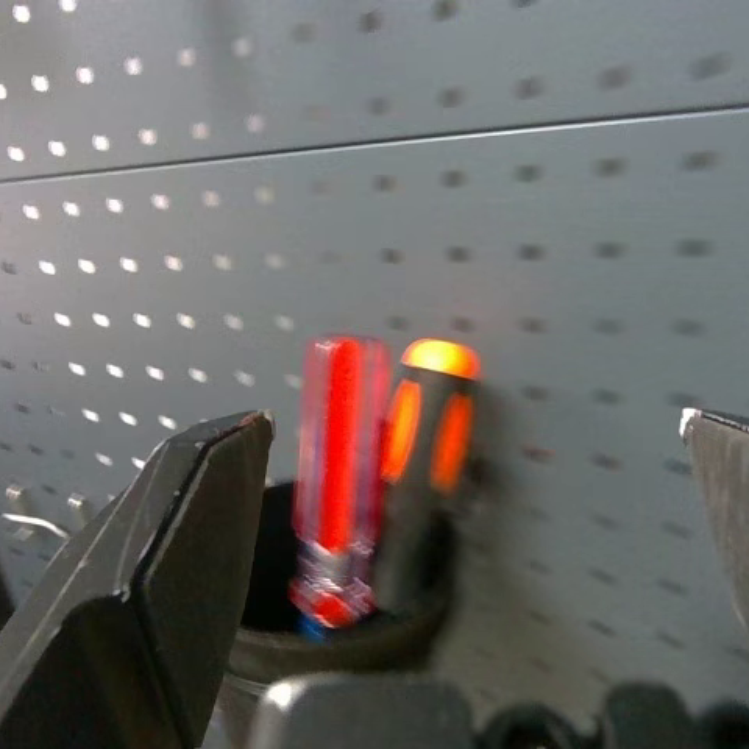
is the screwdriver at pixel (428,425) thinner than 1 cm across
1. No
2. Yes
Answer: 1
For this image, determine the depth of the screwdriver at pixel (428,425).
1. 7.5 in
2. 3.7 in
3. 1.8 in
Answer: 1
